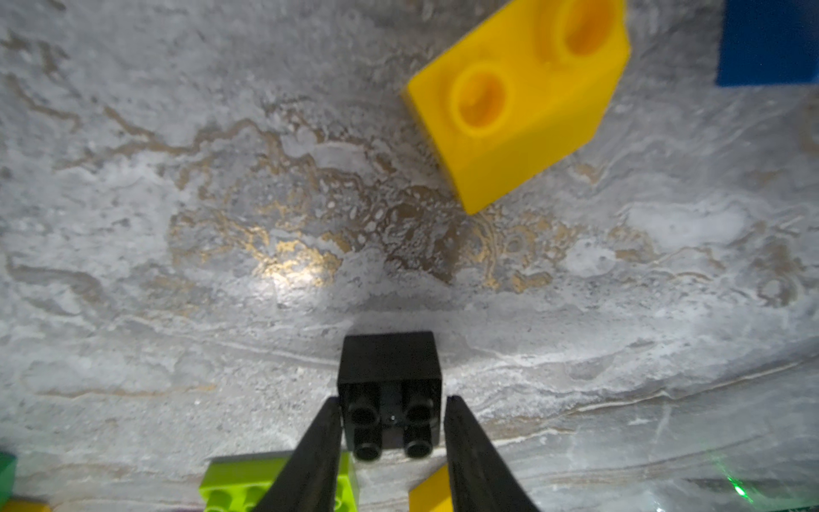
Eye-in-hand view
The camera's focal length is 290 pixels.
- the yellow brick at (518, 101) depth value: 4.8 cm
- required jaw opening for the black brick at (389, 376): 3.1 cm
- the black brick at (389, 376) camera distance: 8.6 cm
